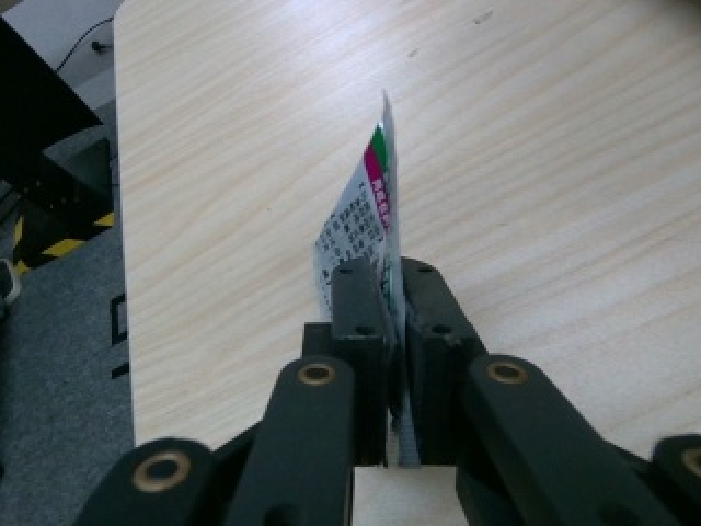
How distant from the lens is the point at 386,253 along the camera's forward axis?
4.00 inches

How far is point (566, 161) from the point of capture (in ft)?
0.53

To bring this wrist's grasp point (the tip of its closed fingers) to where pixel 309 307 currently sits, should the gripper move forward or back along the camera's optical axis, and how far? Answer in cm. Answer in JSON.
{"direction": "forward", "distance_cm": 5.5}

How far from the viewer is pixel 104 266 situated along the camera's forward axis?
45.31 inches

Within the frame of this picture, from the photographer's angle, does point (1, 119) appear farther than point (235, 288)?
Yes

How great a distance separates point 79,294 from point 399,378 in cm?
123.7

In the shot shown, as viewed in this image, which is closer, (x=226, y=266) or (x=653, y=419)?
(x=653, y=419)

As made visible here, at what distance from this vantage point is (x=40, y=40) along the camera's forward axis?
6.158ft

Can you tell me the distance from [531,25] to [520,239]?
0.10 m

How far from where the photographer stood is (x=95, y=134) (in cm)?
138.7

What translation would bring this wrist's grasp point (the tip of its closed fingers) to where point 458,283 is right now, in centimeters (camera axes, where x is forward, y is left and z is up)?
(4.1, -2.7, 0.1)

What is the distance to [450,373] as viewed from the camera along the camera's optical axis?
8.0cm

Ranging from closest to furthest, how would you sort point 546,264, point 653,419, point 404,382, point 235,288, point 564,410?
1. point 564,410
2. point 404,382
3. point 653,419
4. point 546,264
5. point 235,288

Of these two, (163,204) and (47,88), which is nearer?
(163,204)

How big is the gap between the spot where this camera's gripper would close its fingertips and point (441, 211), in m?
0.07

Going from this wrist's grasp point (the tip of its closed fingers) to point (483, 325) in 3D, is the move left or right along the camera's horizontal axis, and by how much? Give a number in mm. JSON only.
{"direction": "right", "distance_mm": 33}

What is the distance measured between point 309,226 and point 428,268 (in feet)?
0.26

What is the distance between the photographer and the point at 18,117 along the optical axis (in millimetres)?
1131

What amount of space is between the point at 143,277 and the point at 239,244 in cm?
4.7

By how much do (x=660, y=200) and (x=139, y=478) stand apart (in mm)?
157

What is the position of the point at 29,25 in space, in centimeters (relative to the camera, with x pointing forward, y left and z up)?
(197.2, 135.4, 100.3)

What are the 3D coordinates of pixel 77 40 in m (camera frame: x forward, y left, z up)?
(1.766, 1.028, 0.838)

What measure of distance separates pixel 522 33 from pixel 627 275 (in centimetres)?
11.2

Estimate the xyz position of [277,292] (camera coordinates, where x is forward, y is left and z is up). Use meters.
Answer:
(0.177, 0.027, -0.011)

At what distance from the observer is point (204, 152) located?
22.6cm

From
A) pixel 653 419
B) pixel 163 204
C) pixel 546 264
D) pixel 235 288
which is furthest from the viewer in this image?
pixel 163 204

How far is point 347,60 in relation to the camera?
22.3 centimetres
